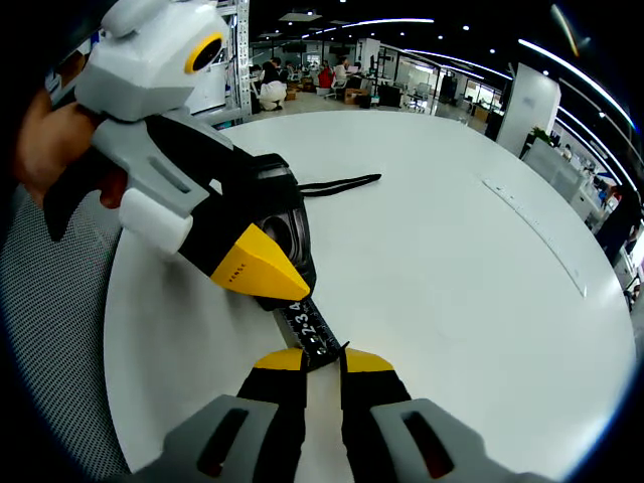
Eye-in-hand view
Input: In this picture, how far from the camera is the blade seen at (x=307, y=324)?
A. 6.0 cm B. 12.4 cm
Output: B
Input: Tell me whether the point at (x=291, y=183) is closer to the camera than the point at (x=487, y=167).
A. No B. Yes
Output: B
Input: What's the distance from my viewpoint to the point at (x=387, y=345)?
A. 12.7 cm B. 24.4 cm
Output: A
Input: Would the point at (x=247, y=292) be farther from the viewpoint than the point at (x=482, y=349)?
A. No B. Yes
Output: A
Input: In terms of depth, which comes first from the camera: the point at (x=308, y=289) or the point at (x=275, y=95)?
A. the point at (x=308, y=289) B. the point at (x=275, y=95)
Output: A
